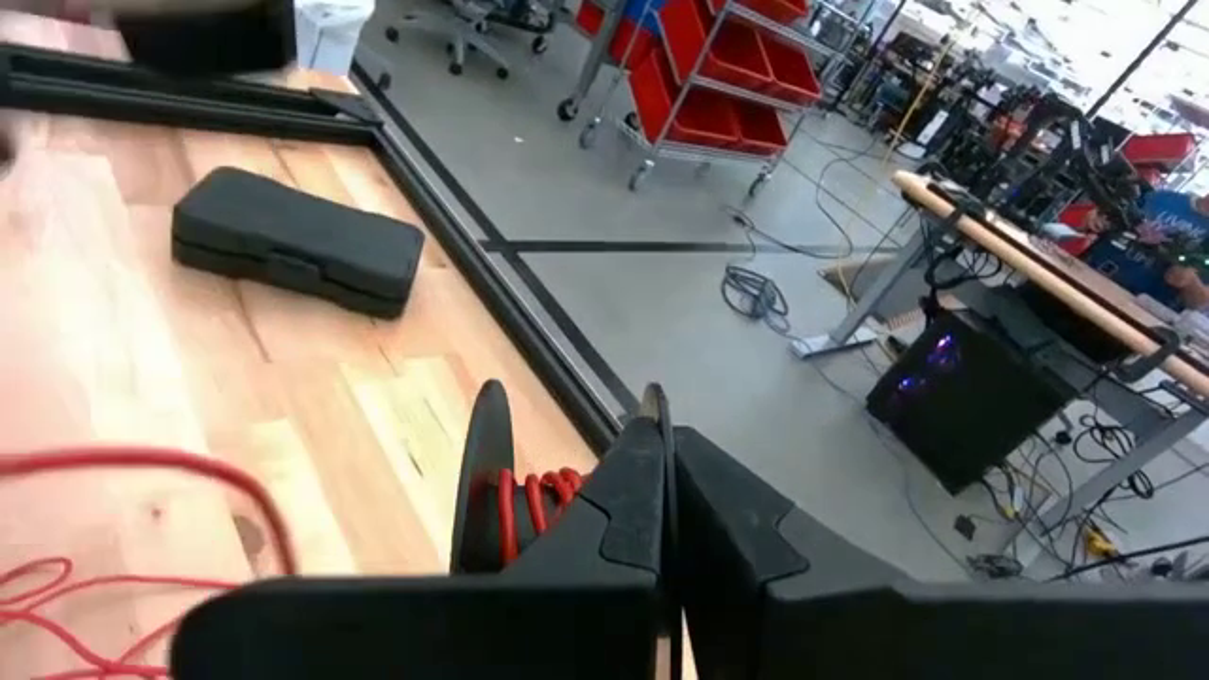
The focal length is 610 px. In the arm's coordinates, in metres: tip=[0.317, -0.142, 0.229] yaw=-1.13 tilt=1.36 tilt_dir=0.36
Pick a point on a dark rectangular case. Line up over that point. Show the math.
Dark rectangular case: at (299, 238)
Spot straight below the gripper: below the picture
Gap right in the picture ~ -0.175 m
Gap up in the picture ~ 0.315 m
Picture right, in the arm's axes = (cos(yaw), sin(yaw)) = (cos(-1.13), sin(-1.13)) = (0.427, -0.904)
Picture up, in the arm's axes = (-sin(yaw), cos(yaw)) = (0.904, 0.427)
Move = gap right * picture right + gap up * picture up = -0.175 * (0.427, -0.904) + 0.315 * (0.904, 0.427) = (0.210, 0.293) m
New position = tip + move = (0.317, -0.142) + (0.210, 0.293) = (0.527, 0.151) m
Distance to move = sqrt(0.210**2 + 0.293**2) = 0.360 m
Lined up to begin with (within 0.02 m)? 0.360 >= 0.02, so no
